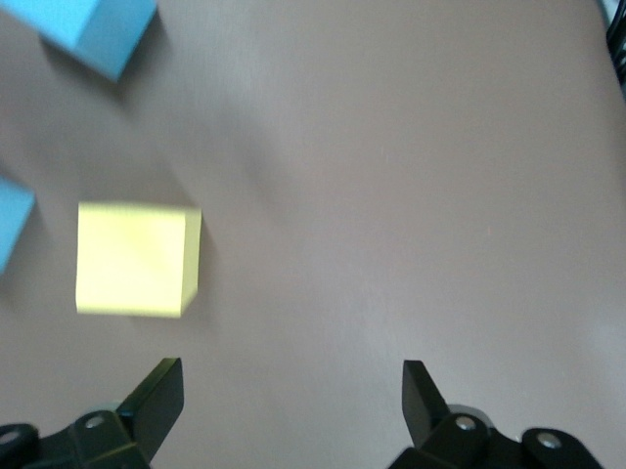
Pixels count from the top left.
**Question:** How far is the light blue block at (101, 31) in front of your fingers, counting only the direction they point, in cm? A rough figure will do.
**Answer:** Looks like 8 cm.

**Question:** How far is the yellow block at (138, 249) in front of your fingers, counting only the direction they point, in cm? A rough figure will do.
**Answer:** Looks like 6 cm.

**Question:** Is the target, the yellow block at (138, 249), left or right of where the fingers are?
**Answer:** That's left.

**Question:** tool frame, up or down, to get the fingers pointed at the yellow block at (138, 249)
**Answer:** It's up in the gripper's frame.

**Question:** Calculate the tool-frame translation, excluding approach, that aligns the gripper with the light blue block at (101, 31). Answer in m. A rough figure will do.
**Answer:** You'd move 0.12 m left and 0.18 m up.

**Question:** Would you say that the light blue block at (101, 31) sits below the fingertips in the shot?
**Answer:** No.

